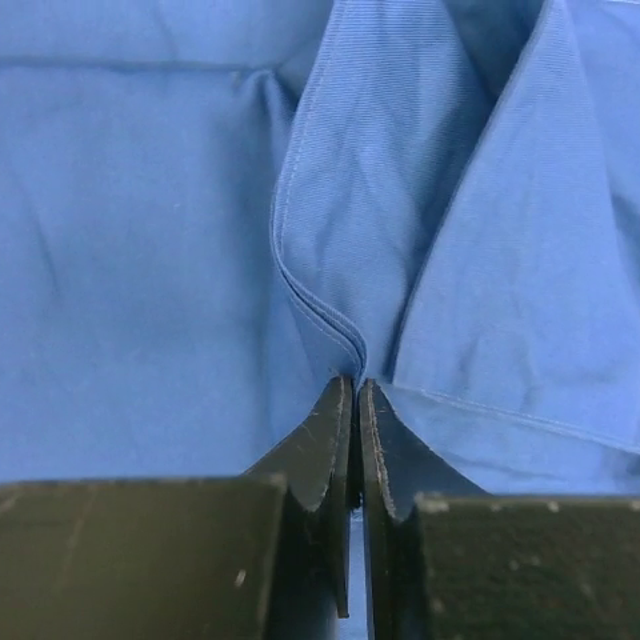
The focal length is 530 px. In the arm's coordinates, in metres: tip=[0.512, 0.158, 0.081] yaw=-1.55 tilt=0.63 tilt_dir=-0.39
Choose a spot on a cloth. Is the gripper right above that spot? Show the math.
Cloth: at (200, 210)
Going straight down, the gripper lands at: (340, 367)
Offset right in the image ≈ -0.039 m
Offset up in the image ≈ 0.047 m
Image right, in the arm's axes = (cos(yaw), sin(yaw)) = (cos(-1.55), sin(-1.55)) = (0.021, -1.000)
Image up, in the arm's axes = (-sin(yaw), cos(yaw)) = (1.000, 0.021)
Move = offset right × image right + offset up × image up = -0.039 × (0.021, -1.000) + 0.047 × (1.000, 0.021) = (0.046, 0.040) m
Goal = tip + move = (0.512, 0.158) + (0.046, 0.040) = (0.558, 0.198) m
Length of the move = √(0.046² + 0.040²) = 0.061 m
Lined up (within 0.02 m)? 0.061 ≥ 0.02, so no
